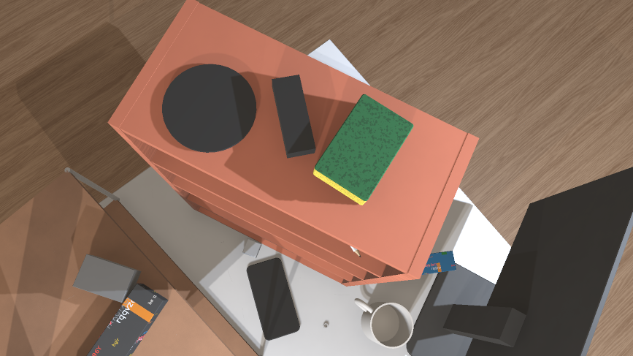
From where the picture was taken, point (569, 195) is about 85.4 centimeters away.
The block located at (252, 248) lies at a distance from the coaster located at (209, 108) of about 53.8 centimeters.
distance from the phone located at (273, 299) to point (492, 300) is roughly 43.5 centimeters
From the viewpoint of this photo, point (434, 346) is 102.2 centimeters away.
